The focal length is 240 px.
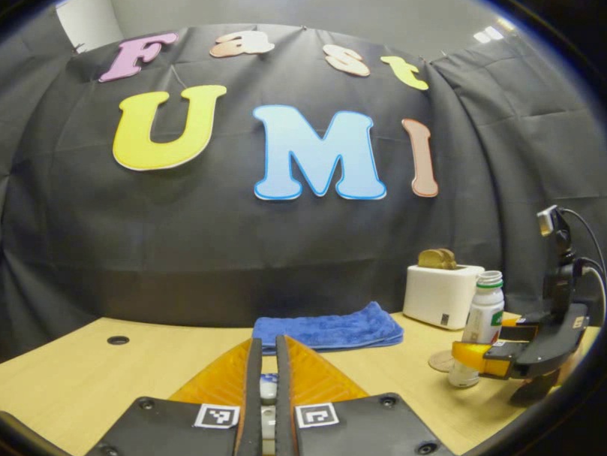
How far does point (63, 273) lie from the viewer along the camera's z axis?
1.442ft

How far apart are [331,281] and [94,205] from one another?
2.377ft

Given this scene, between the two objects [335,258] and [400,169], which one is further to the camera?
[400,169]

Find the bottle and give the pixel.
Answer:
(484, 320)

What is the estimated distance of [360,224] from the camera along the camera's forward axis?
0.672m

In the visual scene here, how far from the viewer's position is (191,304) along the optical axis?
0.563 metres

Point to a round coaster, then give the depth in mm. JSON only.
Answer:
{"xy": [440, 362], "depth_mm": 343}

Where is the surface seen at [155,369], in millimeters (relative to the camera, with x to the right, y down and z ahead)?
(-270, 312, 318)

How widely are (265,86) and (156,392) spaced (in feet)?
3.116

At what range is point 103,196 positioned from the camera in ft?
1.632

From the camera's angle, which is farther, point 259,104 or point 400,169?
point 400,169

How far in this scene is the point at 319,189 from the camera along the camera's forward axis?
653mm

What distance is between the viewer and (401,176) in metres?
0.727

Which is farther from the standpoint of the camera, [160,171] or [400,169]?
[400,169]

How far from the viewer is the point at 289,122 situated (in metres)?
0.658

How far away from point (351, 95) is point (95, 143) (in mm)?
881

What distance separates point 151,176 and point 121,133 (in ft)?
0.712

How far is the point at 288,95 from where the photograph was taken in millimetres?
673

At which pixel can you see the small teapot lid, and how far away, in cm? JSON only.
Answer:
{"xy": [268, 392], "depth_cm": 6.2}

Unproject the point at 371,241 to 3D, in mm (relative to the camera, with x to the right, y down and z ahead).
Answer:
(197, 43, 676)
